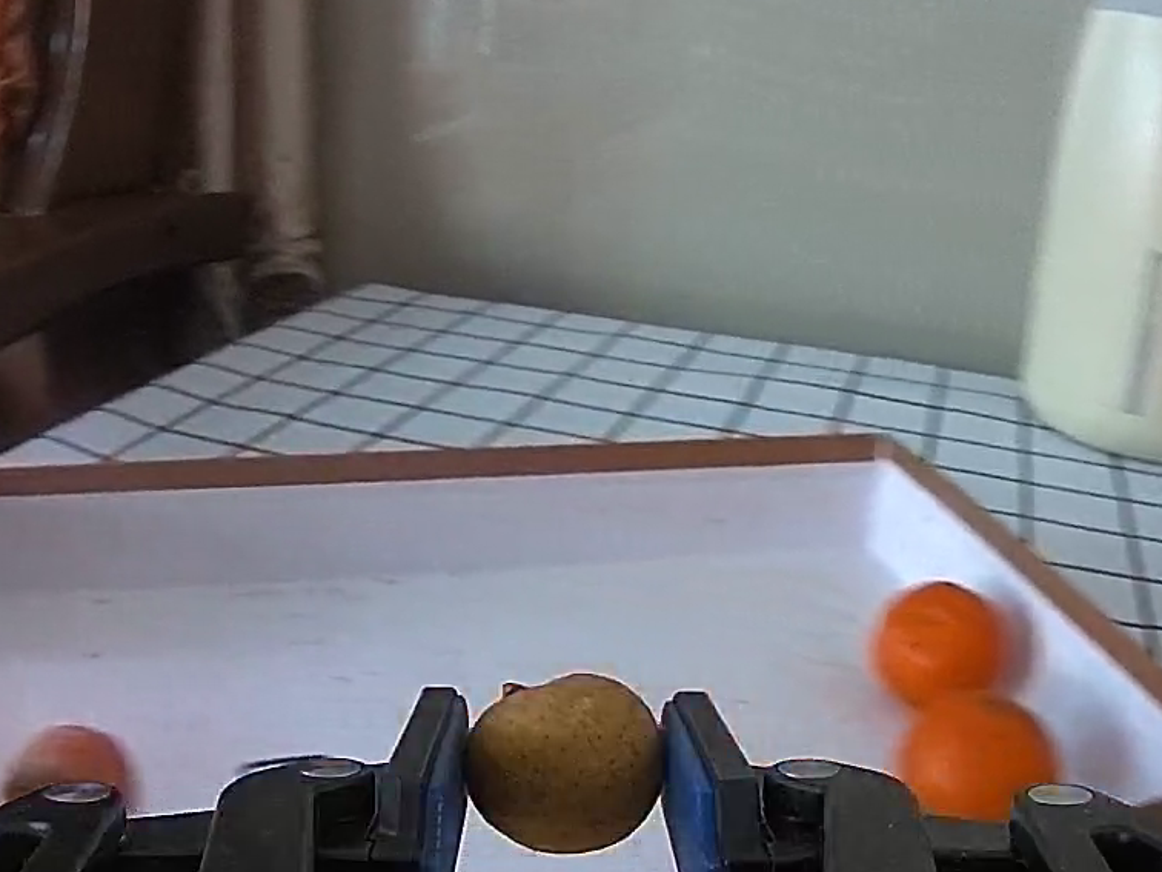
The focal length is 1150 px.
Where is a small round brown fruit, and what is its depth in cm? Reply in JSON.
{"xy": [563, 765], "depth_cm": 13.1}
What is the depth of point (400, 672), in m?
0.33
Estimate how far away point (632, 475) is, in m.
0.39
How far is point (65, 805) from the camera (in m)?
0.09
